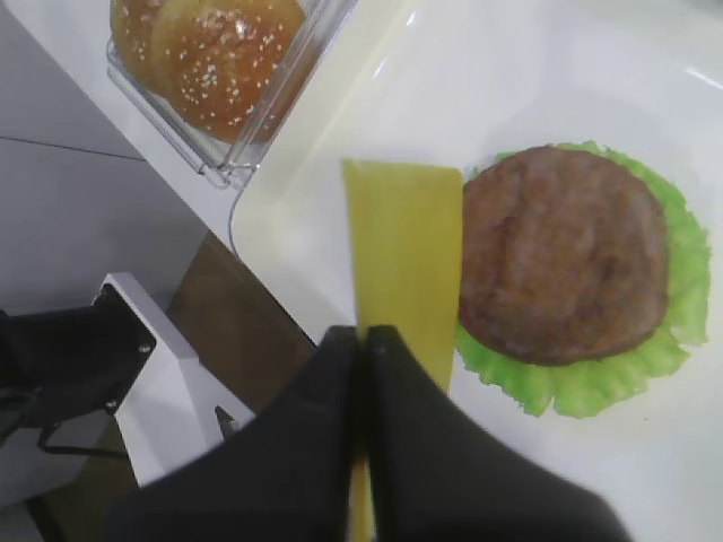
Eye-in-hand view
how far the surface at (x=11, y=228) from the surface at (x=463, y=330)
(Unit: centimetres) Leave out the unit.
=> 118.0
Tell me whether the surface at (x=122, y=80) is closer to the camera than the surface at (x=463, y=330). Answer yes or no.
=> no
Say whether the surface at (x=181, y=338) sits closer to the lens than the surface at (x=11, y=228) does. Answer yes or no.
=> yes
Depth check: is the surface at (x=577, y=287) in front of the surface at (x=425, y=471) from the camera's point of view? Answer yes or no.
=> no
